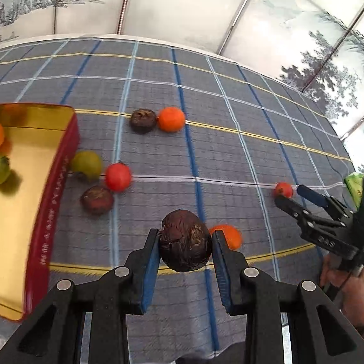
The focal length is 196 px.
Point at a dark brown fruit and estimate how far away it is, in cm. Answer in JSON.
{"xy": [185, 244], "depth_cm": 10.3}
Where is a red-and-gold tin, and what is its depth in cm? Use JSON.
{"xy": [51, 198], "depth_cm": 15.8}
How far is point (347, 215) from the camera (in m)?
0.215
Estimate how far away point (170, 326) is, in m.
0.160
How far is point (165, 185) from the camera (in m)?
0.239
